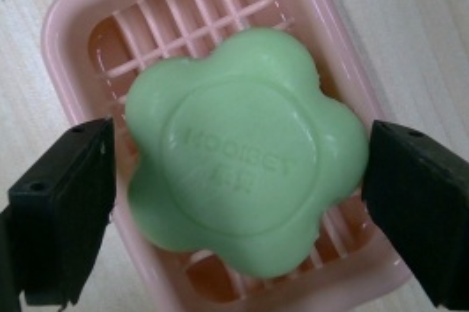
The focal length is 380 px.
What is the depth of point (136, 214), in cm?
8.6
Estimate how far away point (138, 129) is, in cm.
7.8
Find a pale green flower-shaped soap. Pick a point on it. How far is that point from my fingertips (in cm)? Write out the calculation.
Where the fingertips would meet: at (232, 143), depth ≈ 11.2 cm
Pale green flower-shaped soap: at (253, 145), depth ≈ 8.8 cm
Forward = object depth − fingertip depth = 8.8 − 11.2 = -2.4 cm
Right of the fingertips ≈ 0.3 cm
Down from the fingertips ≈ -0.1 cm
Distance = √(forward² + right² + down²) = √((-2.4)² + 0.3² + (-0.1)²) = 2.4 cm
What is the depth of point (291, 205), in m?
0.089
